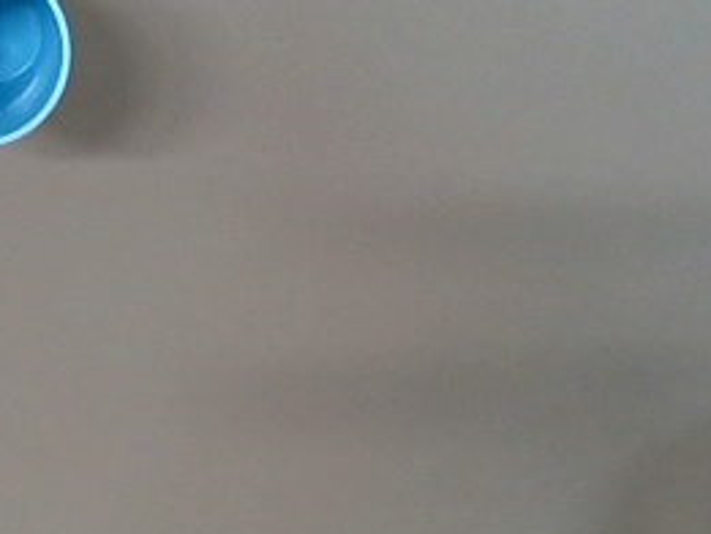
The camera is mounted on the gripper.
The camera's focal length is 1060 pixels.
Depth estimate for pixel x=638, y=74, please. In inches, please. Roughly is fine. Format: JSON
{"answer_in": 23}
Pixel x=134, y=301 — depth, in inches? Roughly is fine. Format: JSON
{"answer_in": 22}
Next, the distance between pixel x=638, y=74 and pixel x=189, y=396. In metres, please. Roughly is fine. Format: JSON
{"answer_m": 0.29}
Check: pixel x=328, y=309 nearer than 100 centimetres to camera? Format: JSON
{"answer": true}
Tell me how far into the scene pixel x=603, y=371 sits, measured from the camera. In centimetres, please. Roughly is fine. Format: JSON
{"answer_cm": 63}
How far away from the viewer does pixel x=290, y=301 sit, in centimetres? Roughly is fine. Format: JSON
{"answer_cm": 58}
